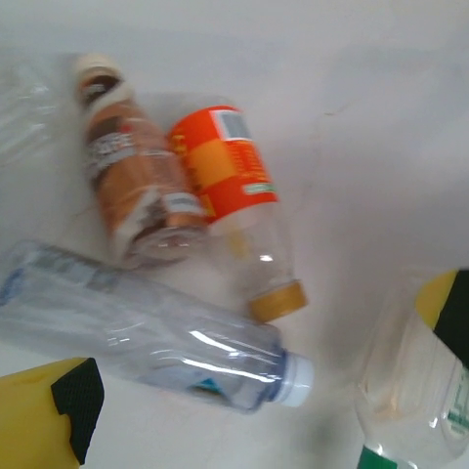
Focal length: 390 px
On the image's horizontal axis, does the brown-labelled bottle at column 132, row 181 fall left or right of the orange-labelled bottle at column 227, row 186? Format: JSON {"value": "left"}
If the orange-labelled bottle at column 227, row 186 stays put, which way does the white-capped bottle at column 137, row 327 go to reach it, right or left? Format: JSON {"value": "right"}
